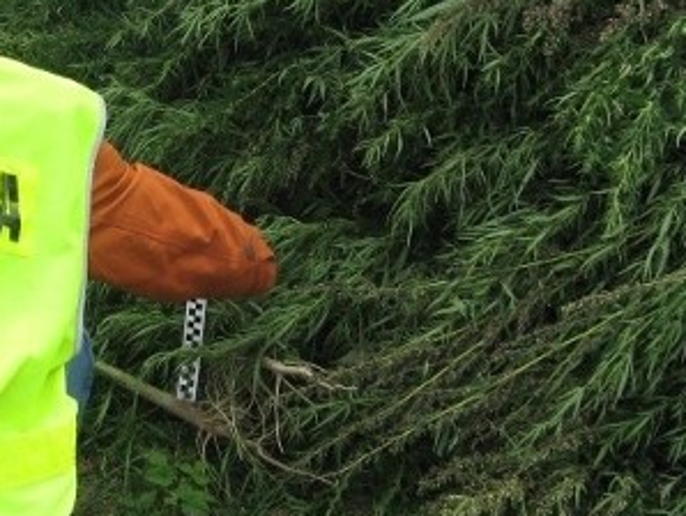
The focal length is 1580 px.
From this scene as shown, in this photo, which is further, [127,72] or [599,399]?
[127,72]

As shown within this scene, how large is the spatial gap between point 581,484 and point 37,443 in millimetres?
1171

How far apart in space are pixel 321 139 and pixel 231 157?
0.23m

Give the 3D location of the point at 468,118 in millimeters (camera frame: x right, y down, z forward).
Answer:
(276, -309, 3539)

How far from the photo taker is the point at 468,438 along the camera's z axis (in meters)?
3.31

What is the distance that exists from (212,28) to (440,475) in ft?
3.78

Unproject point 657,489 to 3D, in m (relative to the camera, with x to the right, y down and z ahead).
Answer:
(0.62, 0.46, 3.25)

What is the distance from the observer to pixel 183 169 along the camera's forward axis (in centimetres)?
376

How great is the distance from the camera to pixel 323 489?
344cm

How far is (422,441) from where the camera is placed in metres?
3.38

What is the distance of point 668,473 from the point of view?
3297 mm

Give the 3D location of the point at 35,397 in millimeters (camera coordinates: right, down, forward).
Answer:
(-476, 217, 2435)

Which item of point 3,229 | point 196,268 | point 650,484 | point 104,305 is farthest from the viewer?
point 104,305

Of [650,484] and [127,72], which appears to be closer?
[650,484]

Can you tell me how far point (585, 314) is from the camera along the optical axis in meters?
3.23

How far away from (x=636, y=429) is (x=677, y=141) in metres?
0.58

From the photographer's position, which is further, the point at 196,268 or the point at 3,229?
the point at 196,268

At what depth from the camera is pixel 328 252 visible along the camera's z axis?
3558 millimetres

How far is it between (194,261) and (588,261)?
2.95 ft

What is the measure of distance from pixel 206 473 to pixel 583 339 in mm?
867

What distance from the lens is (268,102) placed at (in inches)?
146

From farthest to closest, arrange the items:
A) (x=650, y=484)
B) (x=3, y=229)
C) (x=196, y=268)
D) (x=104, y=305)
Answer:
(x=104, y=305)
(x=650, y=484)
(x=196, y=268)
(x=3, y=229)

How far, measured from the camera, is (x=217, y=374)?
11.6 feet
